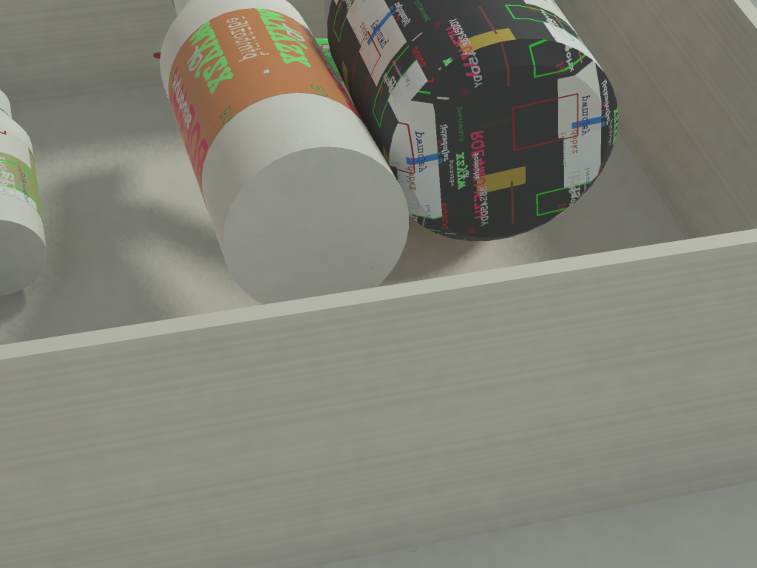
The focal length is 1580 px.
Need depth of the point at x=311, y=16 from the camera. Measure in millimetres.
751
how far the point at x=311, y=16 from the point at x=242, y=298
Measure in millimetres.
172
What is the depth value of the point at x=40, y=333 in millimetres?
624
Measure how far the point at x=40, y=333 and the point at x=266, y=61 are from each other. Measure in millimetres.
161
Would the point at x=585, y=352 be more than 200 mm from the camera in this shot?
Yes.
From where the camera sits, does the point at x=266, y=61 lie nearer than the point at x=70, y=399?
No.
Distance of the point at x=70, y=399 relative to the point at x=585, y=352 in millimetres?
164
